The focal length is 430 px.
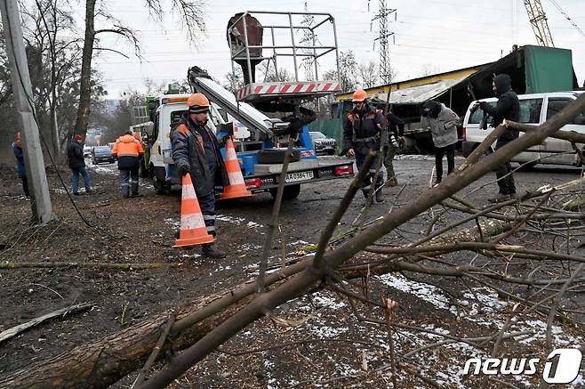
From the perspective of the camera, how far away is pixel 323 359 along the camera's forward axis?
2594 millimetres

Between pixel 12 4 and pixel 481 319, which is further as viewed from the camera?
pixel 12 4

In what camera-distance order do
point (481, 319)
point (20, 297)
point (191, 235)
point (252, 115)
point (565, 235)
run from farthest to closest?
point (252, 115)
point (191, 235)
point (20, 297)
point (481, 319)
point (565, 235)

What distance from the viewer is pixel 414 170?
12.4 m

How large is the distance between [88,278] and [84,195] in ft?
27.7

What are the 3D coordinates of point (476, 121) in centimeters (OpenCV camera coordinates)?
(473, -187, 1114)

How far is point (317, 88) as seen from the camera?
6953 mm

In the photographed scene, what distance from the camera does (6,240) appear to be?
580 cm

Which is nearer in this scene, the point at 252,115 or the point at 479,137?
the point at 252,115

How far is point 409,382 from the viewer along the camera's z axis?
232cm

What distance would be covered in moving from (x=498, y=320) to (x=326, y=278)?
232 centimetres

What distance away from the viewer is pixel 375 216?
6047 mm

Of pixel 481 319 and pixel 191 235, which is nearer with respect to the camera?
pixel 481 319

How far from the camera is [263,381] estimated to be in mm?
2441

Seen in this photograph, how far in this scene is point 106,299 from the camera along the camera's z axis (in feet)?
12.9

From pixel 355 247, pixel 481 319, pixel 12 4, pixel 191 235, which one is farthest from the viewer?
pixel 12 4

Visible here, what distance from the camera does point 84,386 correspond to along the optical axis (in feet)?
6.68

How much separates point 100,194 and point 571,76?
53.0 ft

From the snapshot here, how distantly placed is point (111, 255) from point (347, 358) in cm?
359

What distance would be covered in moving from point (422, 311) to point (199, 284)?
213 cm

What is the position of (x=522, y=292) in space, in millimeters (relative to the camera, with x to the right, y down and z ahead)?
(1688, 718, 3191)

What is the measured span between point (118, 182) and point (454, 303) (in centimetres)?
1528

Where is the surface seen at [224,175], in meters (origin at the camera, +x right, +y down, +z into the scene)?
(-0.88, -0.24, 5.59)
